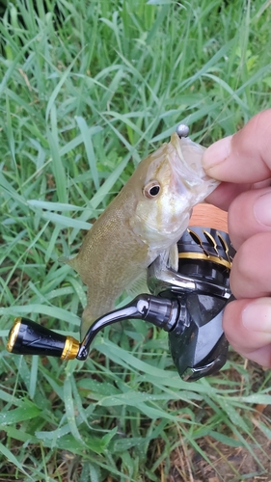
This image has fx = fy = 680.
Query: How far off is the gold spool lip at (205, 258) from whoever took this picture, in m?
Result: Its depth is about 0.420 metres.
